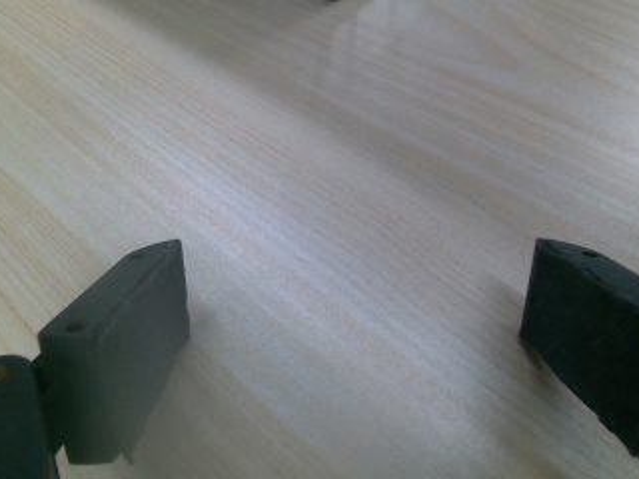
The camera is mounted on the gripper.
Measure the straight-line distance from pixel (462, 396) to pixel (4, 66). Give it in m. 0.234 meters
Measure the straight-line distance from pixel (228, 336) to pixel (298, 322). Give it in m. 0.022 meters
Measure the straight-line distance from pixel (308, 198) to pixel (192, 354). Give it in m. 0.066 meters
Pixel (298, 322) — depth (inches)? 5.3 inches
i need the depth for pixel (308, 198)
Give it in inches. 6.2 inches
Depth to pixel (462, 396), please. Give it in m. 0.123 meters
